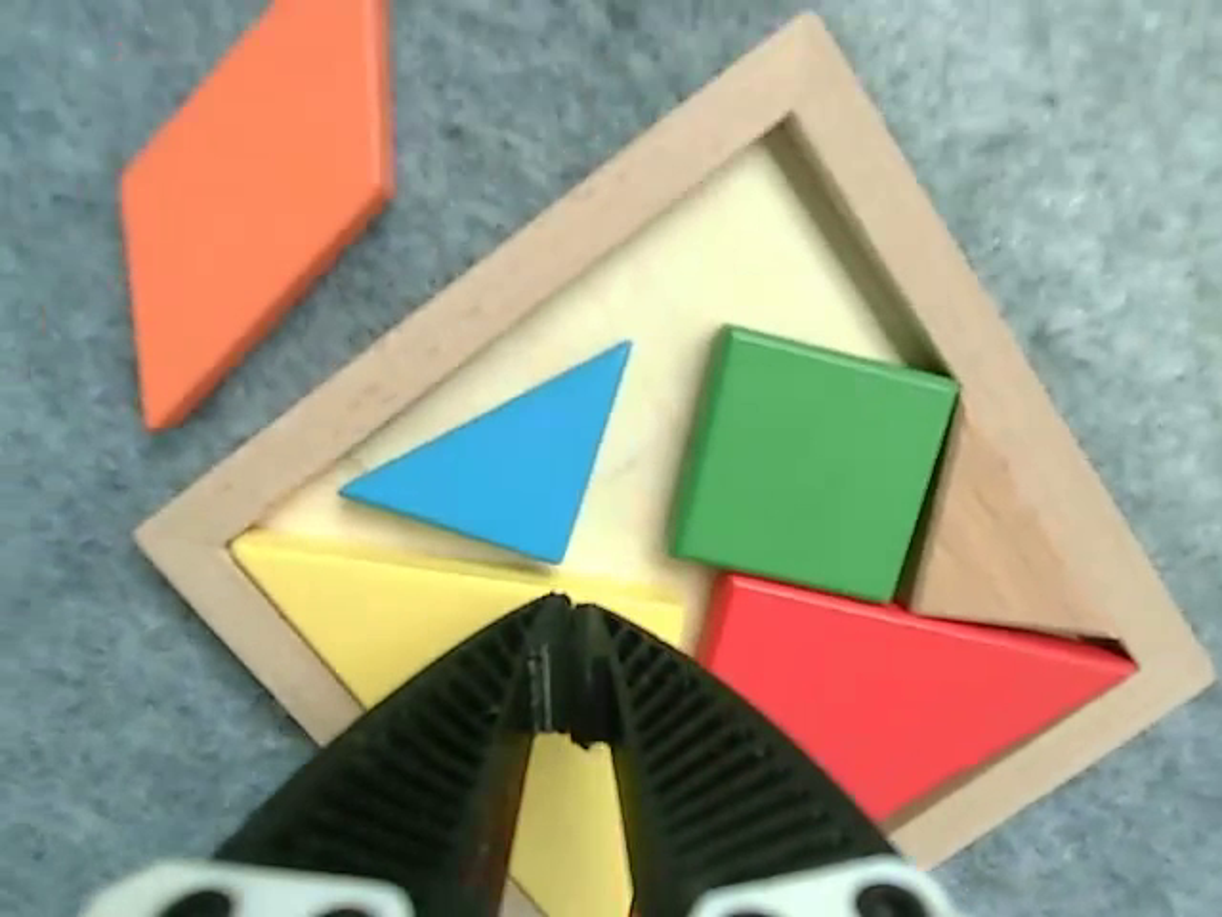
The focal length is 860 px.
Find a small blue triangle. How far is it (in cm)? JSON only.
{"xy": [503, 478], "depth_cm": 12.6}
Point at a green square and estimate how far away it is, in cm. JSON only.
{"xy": [816, 444], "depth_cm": 12.4}
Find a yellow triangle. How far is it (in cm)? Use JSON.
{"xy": [379, 612], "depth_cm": 12.7}
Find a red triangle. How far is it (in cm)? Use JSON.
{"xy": [898, 698], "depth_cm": 13.4}
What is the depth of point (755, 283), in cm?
12.6
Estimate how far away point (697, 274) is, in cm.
12.5
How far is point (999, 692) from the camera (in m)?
0.135
